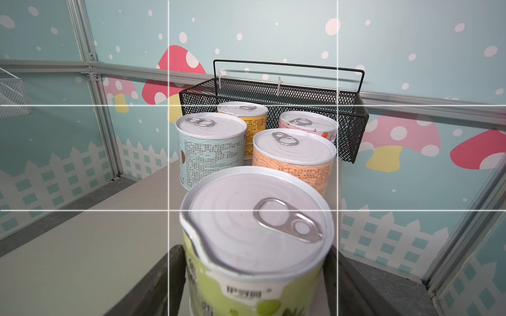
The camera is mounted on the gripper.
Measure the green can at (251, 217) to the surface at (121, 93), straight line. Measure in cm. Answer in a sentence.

They're about 83.1 cm apart.

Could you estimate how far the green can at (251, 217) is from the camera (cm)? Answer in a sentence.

The green can at (251, 217) sits about 9.1 cm away.

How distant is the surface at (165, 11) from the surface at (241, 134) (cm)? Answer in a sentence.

My estimate is 56.8 cm.

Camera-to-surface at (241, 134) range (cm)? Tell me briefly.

Estimated at 18.9 cm.

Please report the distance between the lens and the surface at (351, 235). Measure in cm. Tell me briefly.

About 57.6 cm.

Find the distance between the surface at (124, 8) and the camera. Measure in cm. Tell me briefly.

57.2 cm or so.

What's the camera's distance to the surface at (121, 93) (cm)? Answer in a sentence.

I'd say 70.5 cm.

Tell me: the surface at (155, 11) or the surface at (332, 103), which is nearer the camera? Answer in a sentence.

That's the surface at (332, 103).

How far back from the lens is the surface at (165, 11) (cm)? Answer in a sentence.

The depth is 53.4 cm.

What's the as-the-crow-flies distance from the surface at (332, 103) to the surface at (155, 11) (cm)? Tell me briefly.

Somewhere around 56.9 cm.

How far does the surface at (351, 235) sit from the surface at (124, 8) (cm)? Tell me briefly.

Around 96.6 cm.

